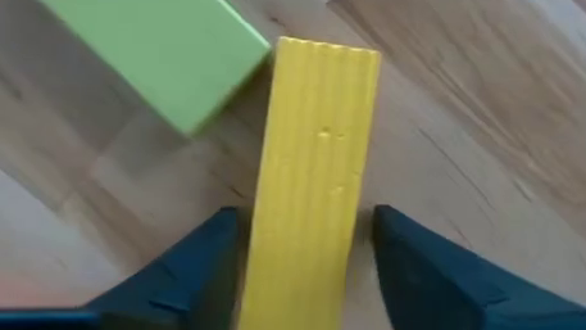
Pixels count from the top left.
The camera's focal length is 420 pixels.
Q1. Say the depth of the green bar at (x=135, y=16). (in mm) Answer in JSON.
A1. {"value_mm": 90}

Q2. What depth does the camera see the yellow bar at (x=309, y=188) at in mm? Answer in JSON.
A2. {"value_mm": 98}

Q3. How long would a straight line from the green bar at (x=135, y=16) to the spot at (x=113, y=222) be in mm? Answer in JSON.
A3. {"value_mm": 54}

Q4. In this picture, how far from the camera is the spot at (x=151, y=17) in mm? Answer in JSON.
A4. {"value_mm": 90}

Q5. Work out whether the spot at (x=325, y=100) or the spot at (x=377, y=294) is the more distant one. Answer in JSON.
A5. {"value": "spot at (x=377, y=294)"}

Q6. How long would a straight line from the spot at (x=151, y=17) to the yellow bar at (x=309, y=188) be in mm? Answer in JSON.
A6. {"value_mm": 53}

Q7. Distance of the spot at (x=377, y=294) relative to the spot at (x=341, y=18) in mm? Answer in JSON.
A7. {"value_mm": 75}

